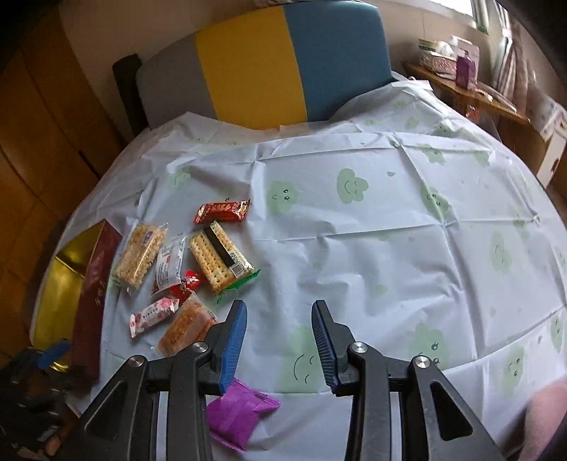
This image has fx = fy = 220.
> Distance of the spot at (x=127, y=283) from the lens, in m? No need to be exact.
About 0.25 m
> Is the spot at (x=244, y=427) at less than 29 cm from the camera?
Yes
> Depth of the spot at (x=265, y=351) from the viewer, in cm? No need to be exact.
About 19 cm
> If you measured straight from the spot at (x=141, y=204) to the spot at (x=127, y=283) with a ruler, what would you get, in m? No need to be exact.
About 0.18 m
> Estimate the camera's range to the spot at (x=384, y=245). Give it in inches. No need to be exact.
About 9 in
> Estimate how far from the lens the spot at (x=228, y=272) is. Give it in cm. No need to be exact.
About 23 cm
